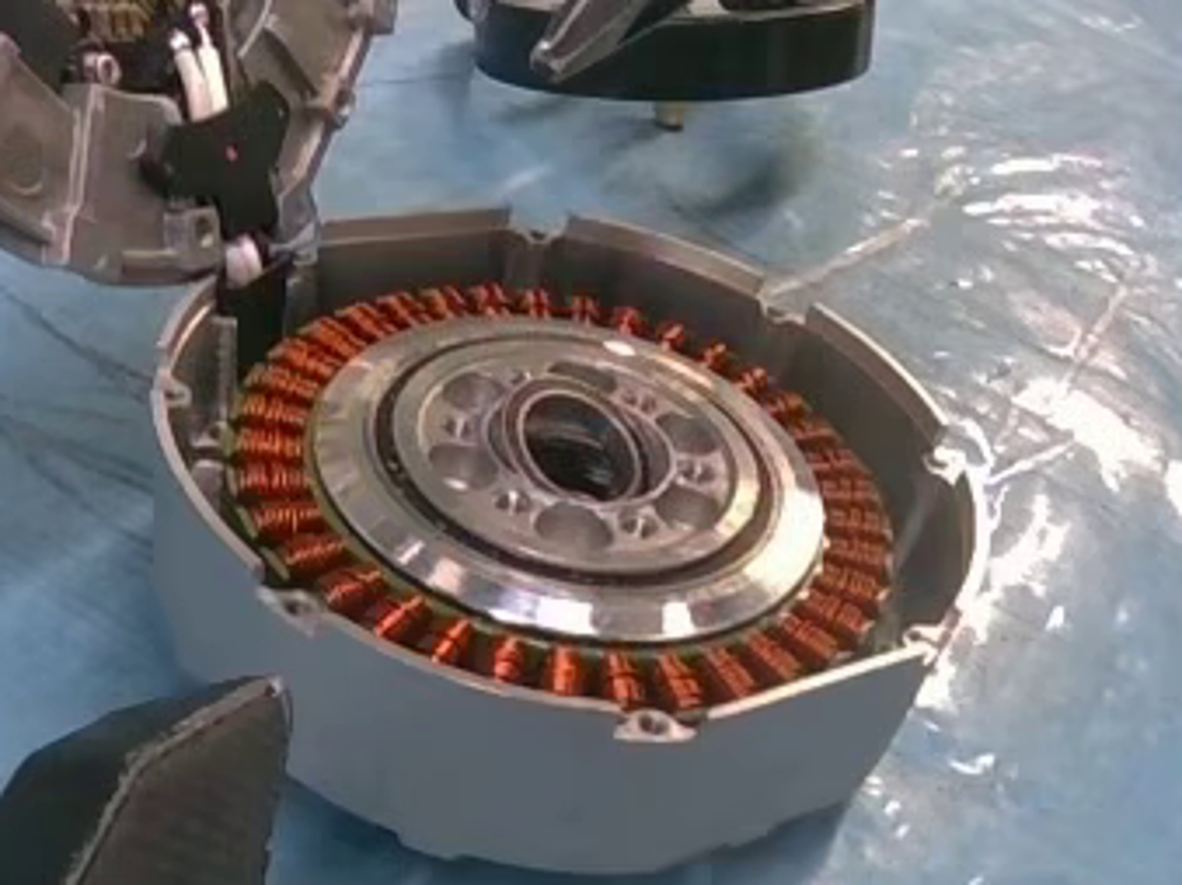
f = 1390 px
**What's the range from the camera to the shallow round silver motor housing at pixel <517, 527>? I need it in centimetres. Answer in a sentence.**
The range from the camera to the shallow round silver motor housing at pixel <517, 527> is 14.3 cm.

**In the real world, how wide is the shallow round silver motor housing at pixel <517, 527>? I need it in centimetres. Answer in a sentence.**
The physical width of the shallow round silver motor housing at pixel <517, 527> comes out to 8.5 cm.

